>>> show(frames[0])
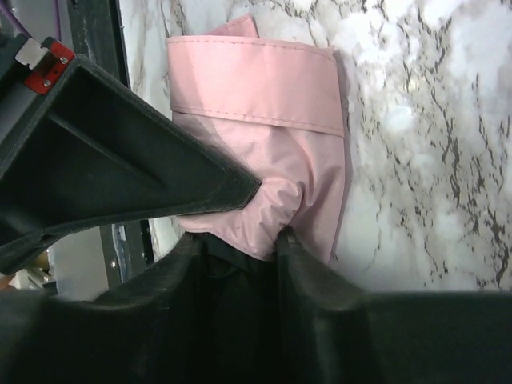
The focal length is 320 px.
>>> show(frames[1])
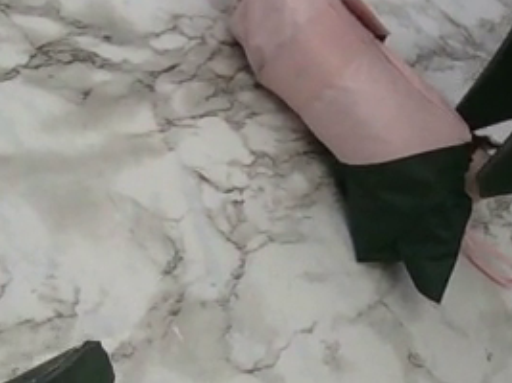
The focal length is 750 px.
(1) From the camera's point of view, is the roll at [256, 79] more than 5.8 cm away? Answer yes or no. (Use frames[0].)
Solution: yes
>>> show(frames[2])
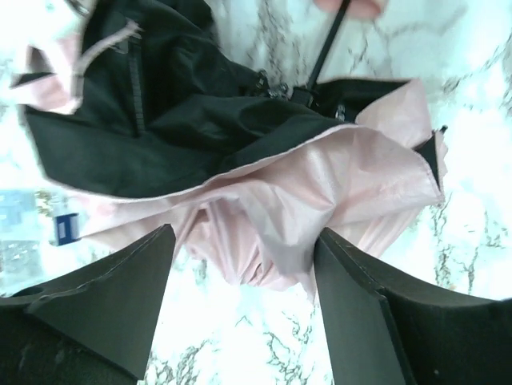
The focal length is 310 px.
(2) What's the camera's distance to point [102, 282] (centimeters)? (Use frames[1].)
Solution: 31.5 cm
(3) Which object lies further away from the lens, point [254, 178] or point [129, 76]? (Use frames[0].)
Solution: point [129, 76]
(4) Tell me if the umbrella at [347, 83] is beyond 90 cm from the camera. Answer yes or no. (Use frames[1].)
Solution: no
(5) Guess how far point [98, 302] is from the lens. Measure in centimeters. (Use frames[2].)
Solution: 7.6 cm
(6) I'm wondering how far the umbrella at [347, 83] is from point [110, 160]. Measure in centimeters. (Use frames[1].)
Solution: 12.6 cm
